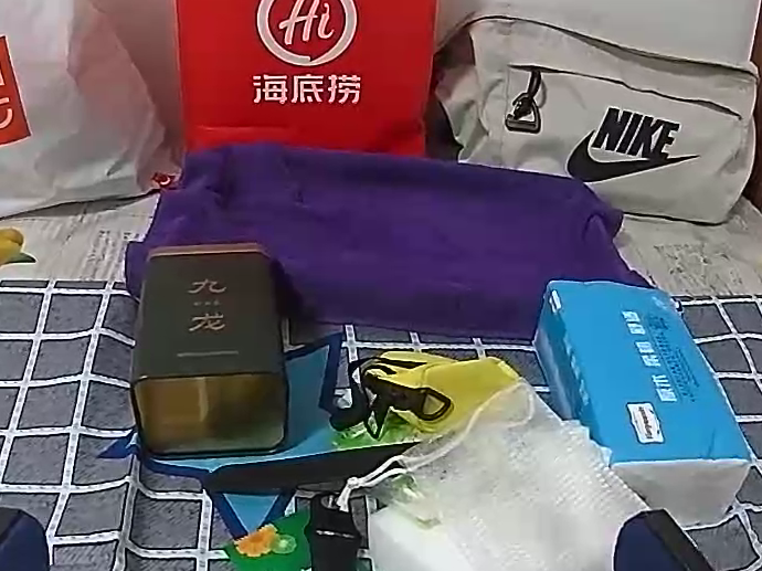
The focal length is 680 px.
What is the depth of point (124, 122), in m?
0.548
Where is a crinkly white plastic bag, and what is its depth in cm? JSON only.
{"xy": [16, 99], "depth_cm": 47.0}
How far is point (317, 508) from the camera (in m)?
0.334
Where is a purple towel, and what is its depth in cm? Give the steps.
Pixel: (440, 249)
Endpoints: (156, 214), (632, 271)
Span in the image = sqrt((632 - 156)^2 + (271 - 214)^2) = 479 px
Actual span: about 36.0 cm
Distance = focal length * actual span / span in the image = 680 * 36.0 / 479 = 51.1 cm
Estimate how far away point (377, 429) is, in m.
0.329
